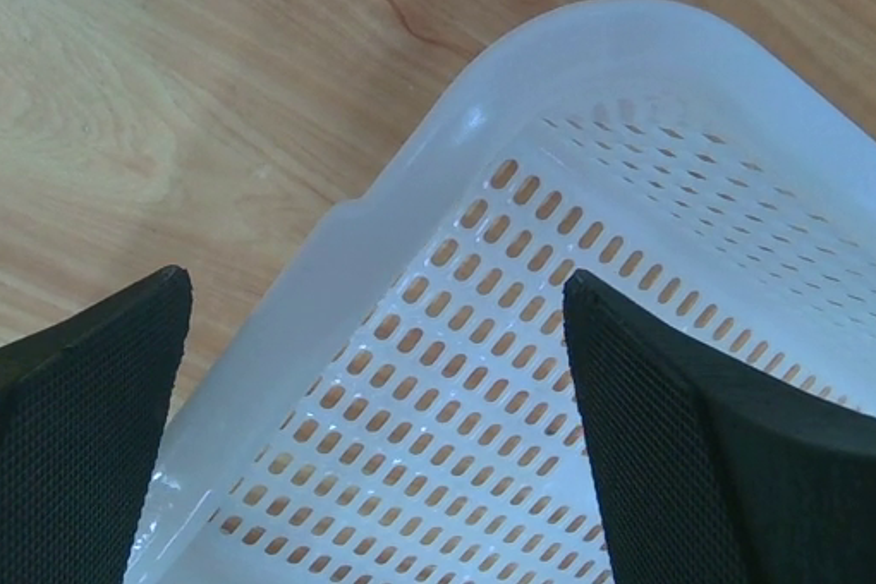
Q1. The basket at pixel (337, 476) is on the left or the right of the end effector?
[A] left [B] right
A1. [A] left

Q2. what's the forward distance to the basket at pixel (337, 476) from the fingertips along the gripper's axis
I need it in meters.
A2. 0.009 m

